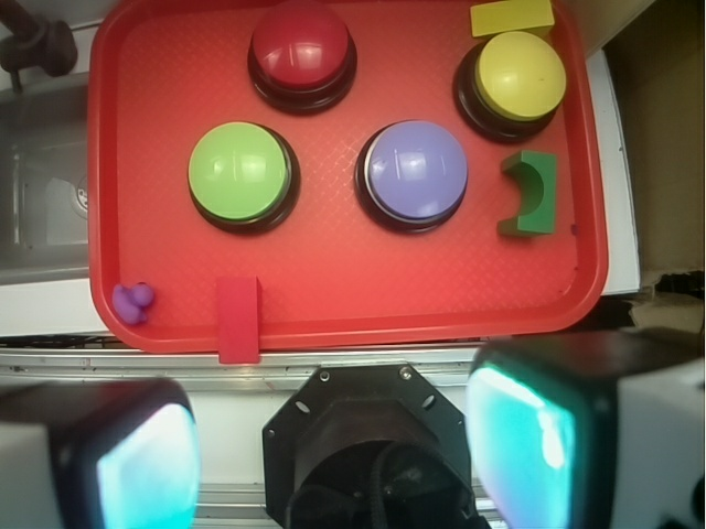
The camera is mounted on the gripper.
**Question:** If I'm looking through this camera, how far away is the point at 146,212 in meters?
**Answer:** 0.294

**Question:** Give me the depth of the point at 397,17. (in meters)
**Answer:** 0.297

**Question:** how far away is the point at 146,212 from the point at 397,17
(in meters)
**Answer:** 0.267

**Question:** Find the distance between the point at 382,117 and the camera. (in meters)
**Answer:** 0.294

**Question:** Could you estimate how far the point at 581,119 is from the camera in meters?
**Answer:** 0.283

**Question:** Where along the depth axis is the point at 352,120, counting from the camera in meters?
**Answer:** 0.294

